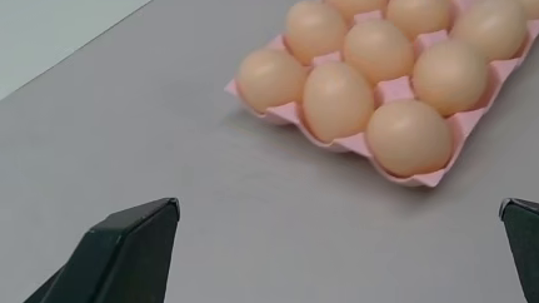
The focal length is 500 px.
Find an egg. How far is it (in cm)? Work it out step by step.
Position in the image: (409, 137)
Edge pixels: (367, 138), (452, 138)
Span in the image = 452 - 367 = 85 px
Real span ≈ 4.1 cm
Depth = focal length × real span / span in the image = 500 × 4.1 / 85 = 24.1 cm
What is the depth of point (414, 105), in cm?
24.3
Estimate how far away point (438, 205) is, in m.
0.254
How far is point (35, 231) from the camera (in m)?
0.265
